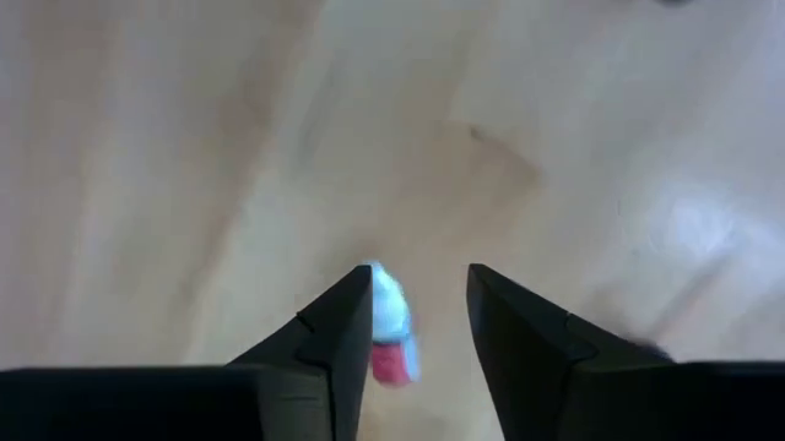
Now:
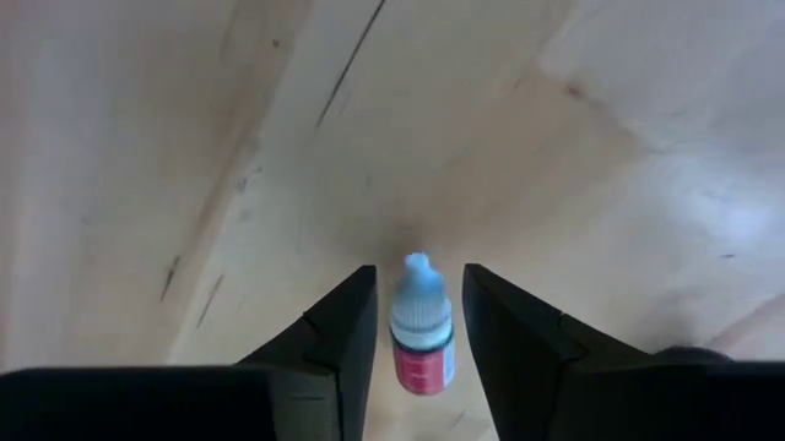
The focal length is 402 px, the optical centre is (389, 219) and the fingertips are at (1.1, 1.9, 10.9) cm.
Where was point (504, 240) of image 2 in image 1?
[441, 248]
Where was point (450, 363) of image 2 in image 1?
[412, 355]
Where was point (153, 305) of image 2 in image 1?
[173, 305]
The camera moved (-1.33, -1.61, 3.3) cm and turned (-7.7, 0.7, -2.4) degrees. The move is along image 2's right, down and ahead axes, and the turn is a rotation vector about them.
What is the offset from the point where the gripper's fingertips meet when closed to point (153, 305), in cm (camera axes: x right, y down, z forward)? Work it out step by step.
In image 1: (173, 305)
Lens distortion: small
Corrected for the turn = (173, 305) rotated by (7.7, -0.7, 2.4) degrees = (168, 241)
Disparity in y = 241 - 305 = -64 px
Pixels from centre = 241 - 219 = 22 px
Depth = (focal length * move down - pixels from centre * move ahead) / disparity = (402 * (-1.61) - 22 * 3.3) / (-64) = (-647.22 - 72.6) / (-64) = -719.82 / (-64) = 11.2 cm
Right of the camera = (x - centre x) * depth / focal length = (153 - 389) * 11.2 / 402 = -6.6 cm
Down from the camera = (y - centre y) * depth / focal length = (305 - 219) * 11.2 / 402 = 2.4 cm
Offset = (right, down, depth) - fingertips = (-6.6, 2.4, 11.2) - (1.1, 1.9, 10.9) = (-7.7, 0.5, 0.3) cm
Is that point where the fingertips would close? no
